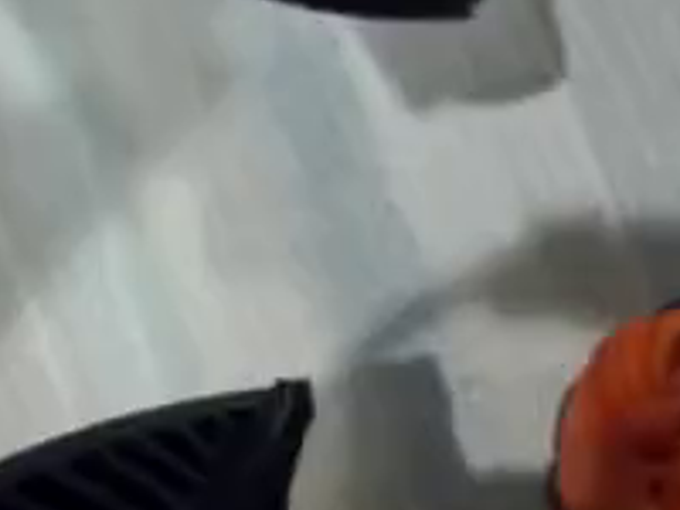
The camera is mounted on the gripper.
**Depth of the point at x=90, y=379 from the viewer (centimeters)?**
31.3cm

**How much is the distance from the point at x=402, y=188 to the point at x=334, y=450 (centimeters)?**
6.3cm

**Guess how far the point at x=474, y=185 is from the lens. Give it in centimeters.**
28.6cm

**Next, the distance between the point at x=181, y=362 and the point at x=304, y=120. Give it in centimeters.**
6.4cm

**In this picture, how far from the camera is the point at x=402, y=188 (centimeters)?**
29.1cm

**For this image, is the point at x=181, y=362 less than 70cm away from the camera?**
yes

**Estimate the camera's range to the point at x=304, y=120. Give it in centimeters.**
29.8cm

**So how far away from us is the point at x=334, y=450 in this picture (centimeters)?**
29.5cm

